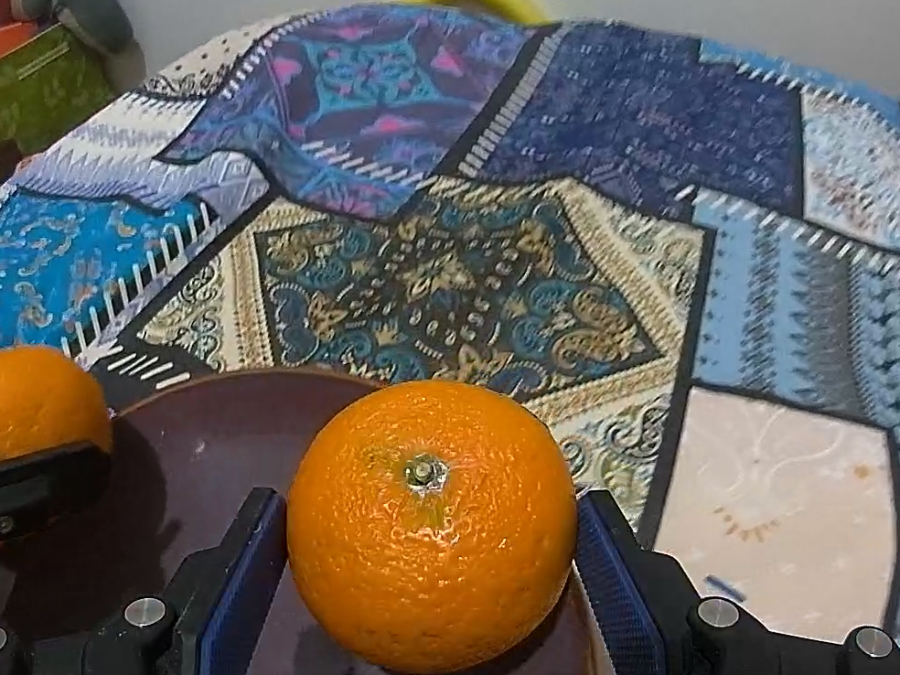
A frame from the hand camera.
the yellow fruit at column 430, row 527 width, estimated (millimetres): 55
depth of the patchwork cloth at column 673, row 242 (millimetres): 256
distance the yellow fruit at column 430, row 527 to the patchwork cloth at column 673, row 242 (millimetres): 220
